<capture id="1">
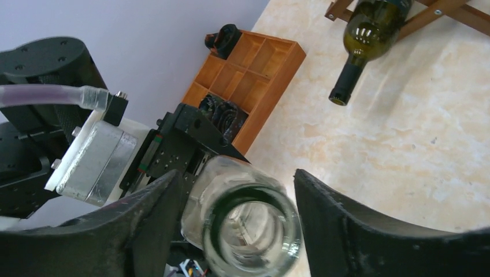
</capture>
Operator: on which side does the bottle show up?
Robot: right
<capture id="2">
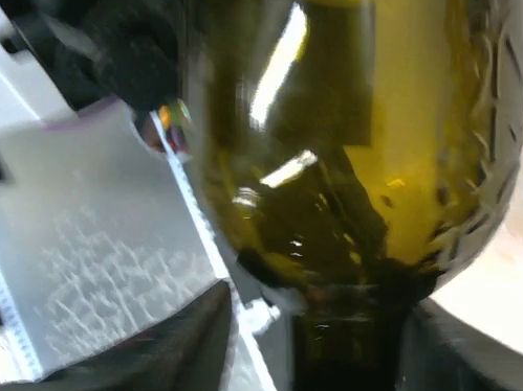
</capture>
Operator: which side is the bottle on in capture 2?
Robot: right
